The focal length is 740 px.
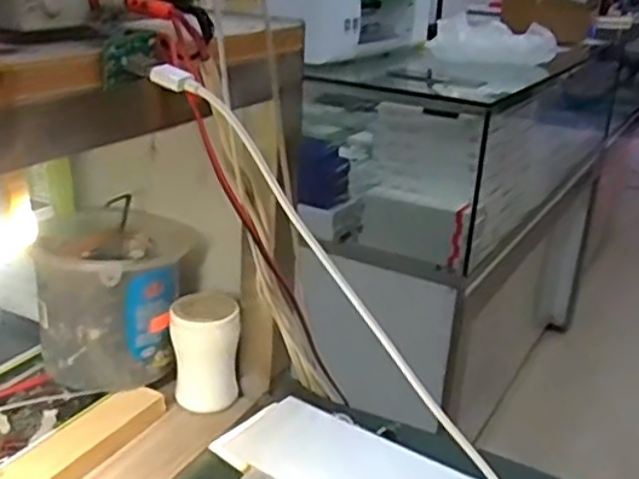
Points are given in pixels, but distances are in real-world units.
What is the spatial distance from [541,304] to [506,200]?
889 millimetres

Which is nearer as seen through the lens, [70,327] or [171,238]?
[70,327]

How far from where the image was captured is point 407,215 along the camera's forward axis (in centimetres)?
121.1

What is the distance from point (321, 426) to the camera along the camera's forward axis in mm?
546

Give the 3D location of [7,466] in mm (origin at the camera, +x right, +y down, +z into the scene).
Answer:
(-208, 151, 494)

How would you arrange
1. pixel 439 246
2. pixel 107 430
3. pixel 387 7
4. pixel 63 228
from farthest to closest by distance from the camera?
pixel 387 7 → pixel 439 246 → pixel 63 228 → pixel 107 430

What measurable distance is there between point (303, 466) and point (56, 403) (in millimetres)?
213

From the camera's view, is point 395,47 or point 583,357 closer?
point 395,47

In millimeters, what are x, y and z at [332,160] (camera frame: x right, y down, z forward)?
(22, -137, 1287)

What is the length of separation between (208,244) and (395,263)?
2.131ft

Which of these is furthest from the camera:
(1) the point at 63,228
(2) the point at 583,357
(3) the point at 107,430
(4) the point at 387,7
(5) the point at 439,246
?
(2) the point at 583,357

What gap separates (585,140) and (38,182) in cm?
159.5

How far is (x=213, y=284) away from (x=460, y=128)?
0.617 m

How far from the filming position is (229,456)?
1.752ft

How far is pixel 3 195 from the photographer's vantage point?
33.3 cm

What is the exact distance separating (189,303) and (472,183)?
689mm

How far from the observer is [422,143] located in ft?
3.883

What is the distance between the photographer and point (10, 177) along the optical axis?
1.095ft

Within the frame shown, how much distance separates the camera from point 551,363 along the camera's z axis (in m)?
2.313

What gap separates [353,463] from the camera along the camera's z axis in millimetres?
511

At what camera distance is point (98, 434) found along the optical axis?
21.26 inches

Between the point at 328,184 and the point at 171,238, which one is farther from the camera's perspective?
the point at 328,184

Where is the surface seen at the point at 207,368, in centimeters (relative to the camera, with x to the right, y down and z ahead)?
(-8.7, 10.0, 57.7)
